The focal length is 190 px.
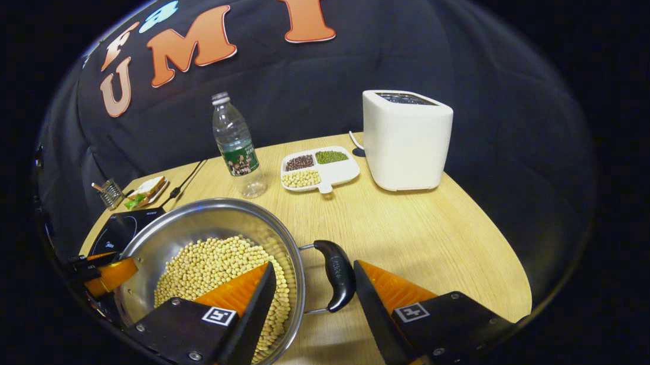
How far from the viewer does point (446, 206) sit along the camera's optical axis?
25.2 centimetres

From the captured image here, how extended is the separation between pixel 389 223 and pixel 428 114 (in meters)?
0.178

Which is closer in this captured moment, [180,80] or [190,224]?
[190,224]

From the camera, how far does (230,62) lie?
41.7cm

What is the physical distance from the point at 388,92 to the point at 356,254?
0.356 metres

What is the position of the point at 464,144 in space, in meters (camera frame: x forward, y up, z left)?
(0.567, 0.164, -0.544)

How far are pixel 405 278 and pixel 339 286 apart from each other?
0.097 m

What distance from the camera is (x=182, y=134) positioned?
1.729 ft

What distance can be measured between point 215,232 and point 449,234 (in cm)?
32.6

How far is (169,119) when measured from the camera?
1.558 feet

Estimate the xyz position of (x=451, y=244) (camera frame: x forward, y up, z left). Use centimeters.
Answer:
(19.2, -8.9, -16.7)

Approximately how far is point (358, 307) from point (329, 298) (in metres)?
0.033

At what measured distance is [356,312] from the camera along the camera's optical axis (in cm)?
14.2

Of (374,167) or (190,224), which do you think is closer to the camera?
(190,224)

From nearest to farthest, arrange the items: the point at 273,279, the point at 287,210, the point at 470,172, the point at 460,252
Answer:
the point at 273,279 < the point at 460,252 < the point at 287,210 < the point at 470,172

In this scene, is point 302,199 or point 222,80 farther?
point 222,80

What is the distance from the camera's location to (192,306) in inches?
2.23

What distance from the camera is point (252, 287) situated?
9.8 cm

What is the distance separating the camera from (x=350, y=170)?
0.348 m

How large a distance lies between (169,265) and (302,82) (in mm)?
611

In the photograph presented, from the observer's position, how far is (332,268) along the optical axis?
0.134 meters

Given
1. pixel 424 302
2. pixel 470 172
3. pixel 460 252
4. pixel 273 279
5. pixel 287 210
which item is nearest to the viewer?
pixel 424 302

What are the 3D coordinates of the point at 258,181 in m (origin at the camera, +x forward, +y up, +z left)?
(0.335, 0.003, 0.122)
